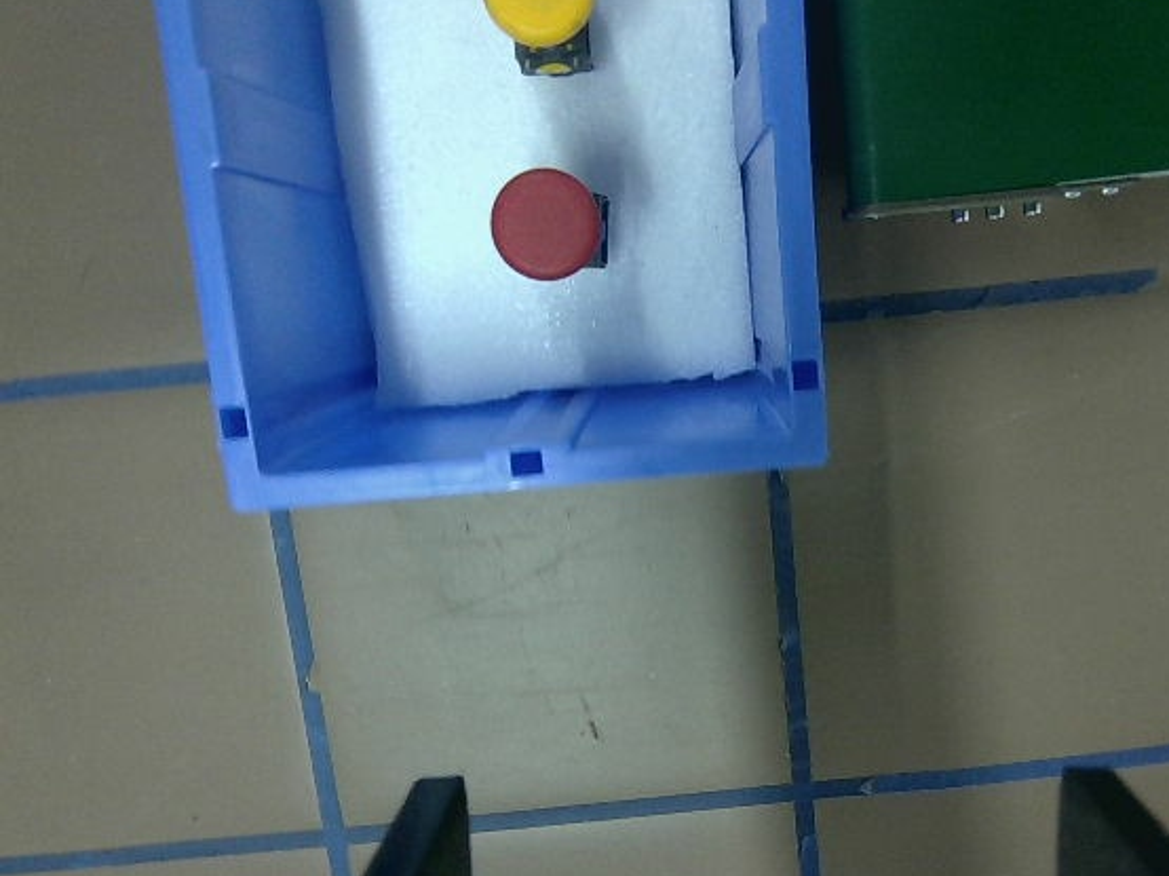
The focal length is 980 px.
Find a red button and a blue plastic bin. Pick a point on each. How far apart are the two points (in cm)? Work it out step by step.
Red button: pixel (545, 214), depth ≈ 33.6 cm
Blue plastic bin: pixel (307, 440), depth ≈ 34.8 cm
Offset in the image plane ≈ 11.7 cm
Depth offset = 34.8 − 33.6 = 1.2 cm
Total distance = √(offset in the image plane² + depth offset²) = √(11.7² + 1.2²) = 11.8 cm
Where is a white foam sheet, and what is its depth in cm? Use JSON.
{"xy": [444, 119], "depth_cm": 39.9}
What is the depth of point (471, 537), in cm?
45.9
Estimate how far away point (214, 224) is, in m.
0.304
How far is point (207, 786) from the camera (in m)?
0.479
